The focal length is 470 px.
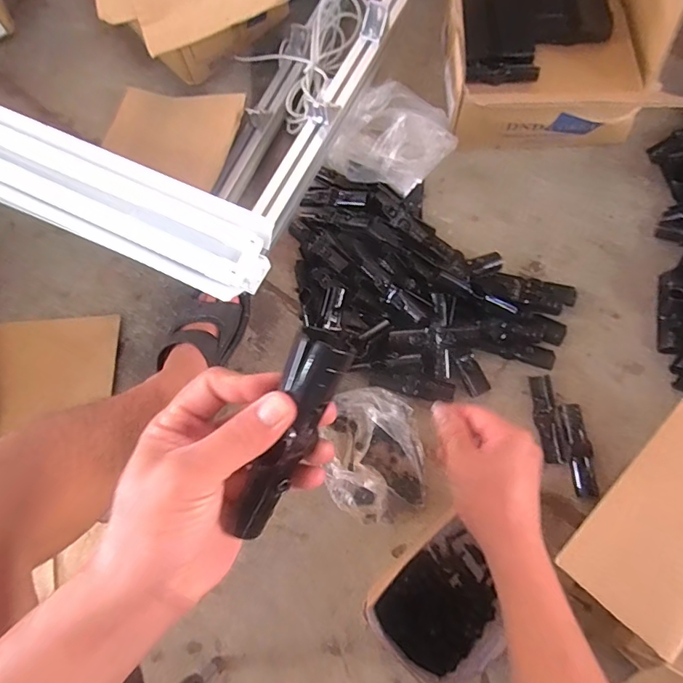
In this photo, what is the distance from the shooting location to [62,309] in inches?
32.62

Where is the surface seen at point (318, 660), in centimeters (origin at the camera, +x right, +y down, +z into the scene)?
(-3.1, 43.3, 64.2)

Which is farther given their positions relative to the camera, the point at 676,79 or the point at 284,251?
the point at 676,79

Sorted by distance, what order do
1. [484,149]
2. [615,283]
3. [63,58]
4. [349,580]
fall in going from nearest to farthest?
[349,580] < [615,283] < [484,149] < [63,58]

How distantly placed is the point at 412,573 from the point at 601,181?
0.73 metres

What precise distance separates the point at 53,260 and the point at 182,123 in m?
0.35

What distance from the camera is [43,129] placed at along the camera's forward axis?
0.86m

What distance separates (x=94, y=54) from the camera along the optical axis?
3.382ft

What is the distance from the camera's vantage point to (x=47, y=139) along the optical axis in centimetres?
85.7

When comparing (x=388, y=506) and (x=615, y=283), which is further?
(x=615, y=283)

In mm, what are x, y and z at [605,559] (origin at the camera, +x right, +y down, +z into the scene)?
(296, 245, 531)

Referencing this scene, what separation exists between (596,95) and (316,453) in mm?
791

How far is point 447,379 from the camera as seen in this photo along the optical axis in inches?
28.63

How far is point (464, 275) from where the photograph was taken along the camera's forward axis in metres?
0.74

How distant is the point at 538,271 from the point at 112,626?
0.76 m

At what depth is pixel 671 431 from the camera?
22.61 inches

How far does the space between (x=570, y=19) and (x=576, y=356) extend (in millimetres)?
610

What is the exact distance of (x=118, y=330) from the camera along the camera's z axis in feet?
2.66

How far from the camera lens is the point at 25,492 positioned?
14.79 inches

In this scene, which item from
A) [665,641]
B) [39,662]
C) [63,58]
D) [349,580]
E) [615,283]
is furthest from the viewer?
[63,58]

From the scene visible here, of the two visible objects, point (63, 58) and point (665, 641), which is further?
point (63, 58)

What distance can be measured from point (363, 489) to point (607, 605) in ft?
1.04

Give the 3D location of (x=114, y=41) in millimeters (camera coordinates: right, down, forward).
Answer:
(-487, -643, 1016)
